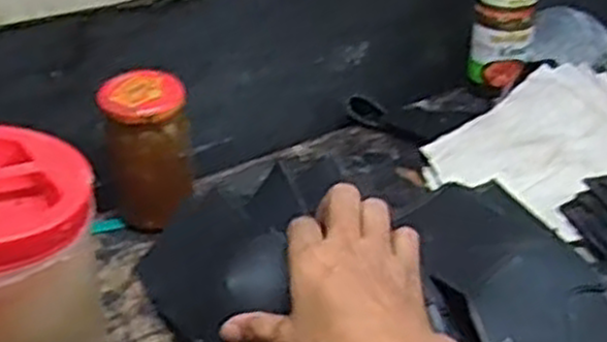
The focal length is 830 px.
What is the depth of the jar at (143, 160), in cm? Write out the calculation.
Edge pixels: (130, 70), (161, 230)
Real span ≈ 12.3 cm
Apparent span = sqrt((161 - 130)^2 + (230 - 70)^2) = 163 px
Distance = focal length * real span / apparent span = 830 * 12.3 / 163 = 62.6 cm
